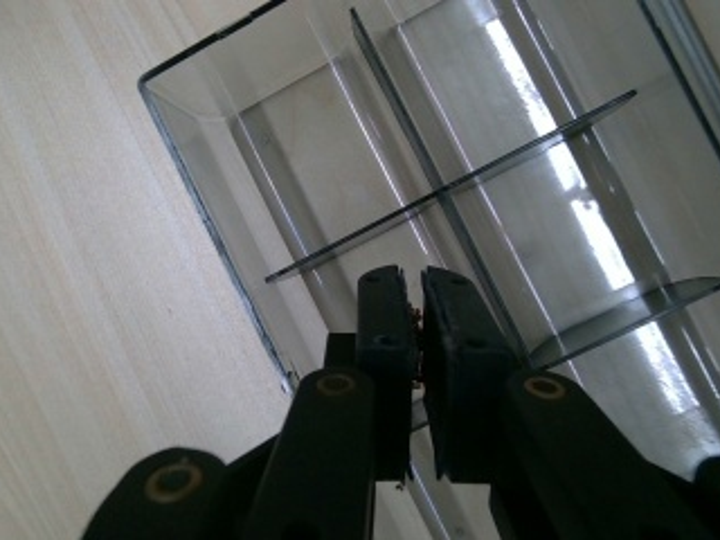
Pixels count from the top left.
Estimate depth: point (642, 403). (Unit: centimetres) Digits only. 16.0
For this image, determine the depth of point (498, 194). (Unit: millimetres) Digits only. 164
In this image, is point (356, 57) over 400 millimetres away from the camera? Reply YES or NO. NO
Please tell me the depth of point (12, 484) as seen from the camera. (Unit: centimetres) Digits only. 18.8
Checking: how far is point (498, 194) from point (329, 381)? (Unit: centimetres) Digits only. 11.3
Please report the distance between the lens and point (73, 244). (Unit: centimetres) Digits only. 18.4
